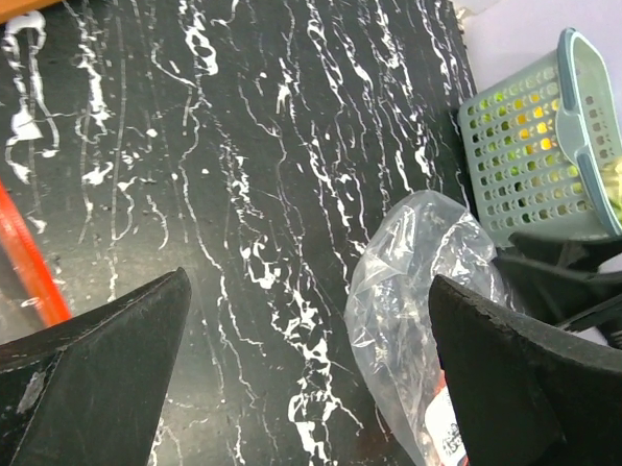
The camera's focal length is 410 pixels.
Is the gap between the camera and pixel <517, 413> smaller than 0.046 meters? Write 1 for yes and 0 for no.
0
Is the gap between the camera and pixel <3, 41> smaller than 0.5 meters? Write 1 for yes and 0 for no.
1
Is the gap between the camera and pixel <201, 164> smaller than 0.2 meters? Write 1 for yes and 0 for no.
0
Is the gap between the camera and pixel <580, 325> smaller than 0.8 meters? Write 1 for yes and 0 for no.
1
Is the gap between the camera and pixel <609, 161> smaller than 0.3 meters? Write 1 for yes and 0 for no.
0
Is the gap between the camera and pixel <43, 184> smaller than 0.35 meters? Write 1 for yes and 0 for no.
1
